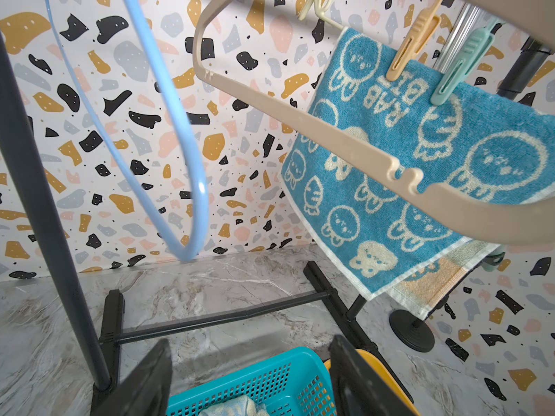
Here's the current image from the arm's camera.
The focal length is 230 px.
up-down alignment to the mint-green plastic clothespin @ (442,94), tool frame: 8 centimeters up
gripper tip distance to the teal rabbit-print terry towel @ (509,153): 29 centimeters
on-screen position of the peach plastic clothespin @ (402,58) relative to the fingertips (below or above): above
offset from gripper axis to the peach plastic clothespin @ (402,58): 18 centimeters right, 12 centimeters up
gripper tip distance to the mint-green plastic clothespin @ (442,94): 31 centimeters
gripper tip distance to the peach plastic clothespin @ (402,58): 34 centimeters
